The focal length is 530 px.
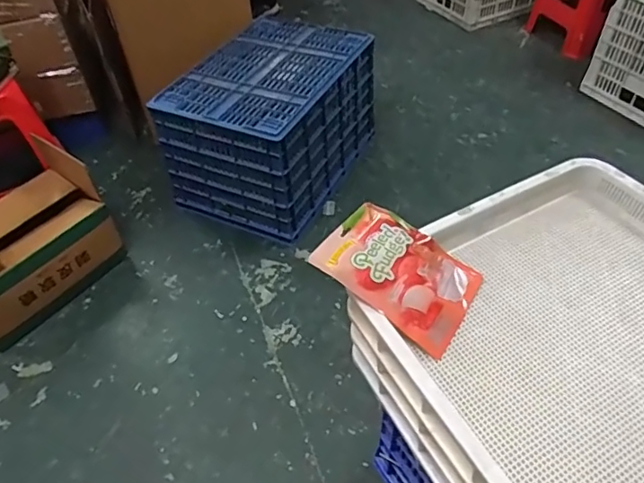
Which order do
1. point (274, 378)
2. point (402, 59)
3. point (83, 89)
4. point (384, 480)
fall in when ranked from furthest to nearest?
1. point (402, 59)
2. point (83, 89)
3. point (274, 378)
4. point (384, 480)

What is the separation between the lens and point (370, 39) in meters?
1.727

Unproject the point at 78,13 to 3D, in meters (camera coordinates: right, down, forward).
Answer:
(-0.937, -0.880, 2.029)

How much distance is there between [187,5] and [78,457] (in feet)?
4.796

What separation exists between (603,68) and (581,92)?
123 millimetres

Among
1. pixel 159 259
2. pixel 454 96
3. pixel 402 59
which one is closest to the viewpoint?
pixel 159 259

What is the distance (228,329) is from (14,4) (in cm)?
119.4

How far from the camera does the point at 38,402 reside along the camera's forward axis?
52.83 inches

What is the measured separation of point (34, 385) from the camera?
1.376 m

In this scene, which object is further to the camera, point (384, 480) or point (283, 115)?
point (283, 115)

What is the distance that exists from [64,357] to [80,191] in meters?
0.476

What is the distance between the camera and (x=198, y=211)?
1.769 m

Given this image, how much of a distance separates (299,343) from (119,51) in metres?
1.292

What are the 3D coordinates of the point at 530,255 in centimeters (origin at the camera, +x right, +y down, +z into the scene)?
(31.3, 2.1, 79.1)

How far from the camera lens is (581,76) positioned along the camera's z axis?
2197 mm

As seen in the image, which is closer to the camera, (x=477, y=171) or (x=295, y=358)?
(x=295, y=358)

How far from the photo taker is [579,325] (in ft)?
2.358

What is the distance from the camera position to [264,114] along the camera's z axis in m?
1.463

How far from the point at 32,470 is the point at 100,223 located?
0.667 metres

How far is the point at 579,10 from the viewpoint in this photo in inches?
88.96

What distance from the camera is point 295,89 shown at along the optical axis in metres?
1.537

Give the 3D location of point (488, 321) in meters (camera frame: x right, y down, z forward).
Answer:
(0.228, 0.110, 0.724)

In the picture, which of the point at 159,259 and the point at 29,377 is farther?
the point at 159,259
